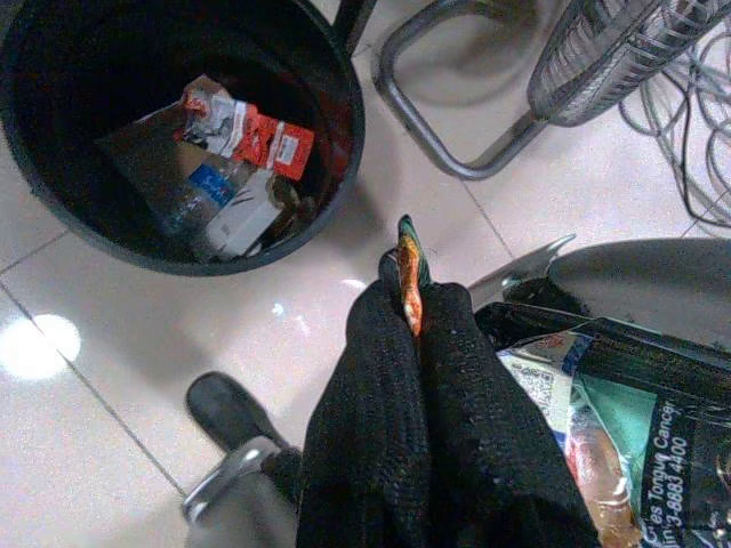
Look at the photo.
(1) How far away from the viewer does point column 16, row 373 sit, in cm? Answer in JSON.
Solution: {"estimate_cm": 51.3}
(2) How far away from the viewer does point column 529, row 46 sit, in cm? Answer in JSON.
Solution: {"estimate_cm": 74.5}
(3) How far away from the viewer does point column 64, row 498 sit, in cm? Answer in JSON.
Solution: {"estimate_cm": 52.1}
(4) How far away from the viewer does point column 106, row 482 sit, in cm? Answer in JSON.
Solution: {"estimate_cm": 53.3}
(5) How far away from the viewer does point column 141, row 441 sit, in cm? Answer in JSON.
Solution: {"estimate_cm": 54.4}
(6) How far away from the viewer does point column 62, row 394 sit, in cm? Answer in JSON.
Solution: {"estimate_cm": 52.5}
